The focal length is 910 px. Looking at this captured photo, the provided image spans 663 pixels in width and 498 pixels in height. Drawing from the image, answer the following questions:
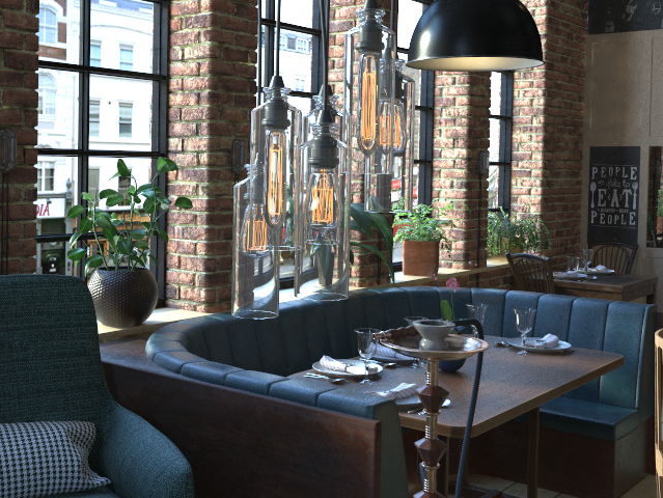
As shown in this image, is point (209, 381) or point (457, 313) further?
point (457, 313)

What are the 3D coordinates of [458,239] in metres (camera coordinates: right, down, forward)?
(0.79, -0.07, 5.92)

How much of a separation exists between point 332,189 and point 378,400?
4.46 feet

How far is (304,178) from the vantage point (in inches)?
50.5

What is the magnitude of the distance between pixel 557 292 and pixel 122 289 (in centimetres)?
366

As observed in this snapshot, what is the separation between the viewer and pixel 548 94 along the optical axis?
269 inches

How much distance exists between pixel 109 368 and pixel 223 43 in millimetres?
1561

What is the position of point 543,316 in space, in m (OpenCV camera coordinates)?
(1.04, 0.33, 4.73)

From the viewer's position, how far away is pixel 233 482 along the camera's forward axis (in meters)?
2.74

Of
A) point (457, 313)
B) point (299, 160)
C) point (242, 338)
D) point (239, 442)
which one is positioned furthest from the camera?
point (457, 313)

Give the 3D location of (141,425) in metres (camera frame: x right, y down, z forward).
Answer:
(-0.57, 0.53, 2.74)

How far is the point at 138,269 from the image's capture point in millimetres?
3669

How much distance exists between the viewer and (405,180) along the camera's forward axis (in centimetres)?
149

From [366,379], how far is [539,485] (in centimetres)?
138

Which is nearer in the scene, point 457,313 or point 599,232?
point 457,313

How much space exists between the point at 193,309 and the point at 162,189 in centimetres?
55

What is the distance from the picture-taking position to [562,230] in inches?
285

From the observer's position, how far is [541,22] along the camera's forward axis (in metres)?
6.78

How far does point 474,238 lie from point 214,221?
252cm

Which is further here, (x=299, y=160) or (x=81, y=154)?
(x=81, y=154)

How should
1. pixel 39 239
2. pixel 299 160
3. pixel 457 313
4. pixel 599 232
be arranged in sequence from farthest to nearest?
pixel 599 232 → pixel 457 313 → pixel 39 239 → pixel 299 160

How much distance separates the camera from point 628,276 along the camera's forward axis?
6630mm

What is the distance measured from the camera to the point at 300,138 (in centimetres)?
139
